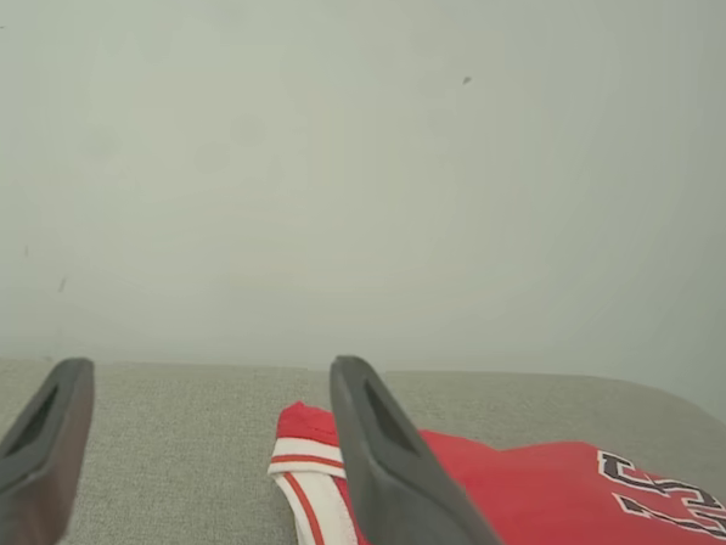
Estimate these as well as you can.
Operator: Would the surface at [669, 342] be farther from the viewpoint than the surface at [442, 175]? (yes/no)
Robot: Yes.
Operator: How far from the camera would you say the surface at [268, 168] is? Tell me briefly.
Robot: Around 0.539 metres.
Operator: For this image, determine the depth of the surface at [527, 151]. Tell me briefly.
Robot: Looks like 0.570 metres.
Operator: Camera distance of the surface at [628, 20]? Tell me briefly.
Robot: Roughly 0.544 metres.
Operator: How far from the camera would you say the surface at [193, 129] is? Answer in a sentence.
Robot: It's roughly 0.516 metres from the lens.
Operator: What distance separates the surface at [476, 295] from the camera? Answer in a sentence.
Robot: That's 0.612 metres.
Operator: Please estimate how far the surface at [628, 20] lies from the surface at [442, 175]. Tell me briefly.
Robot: Best guess: 0.184 metres.
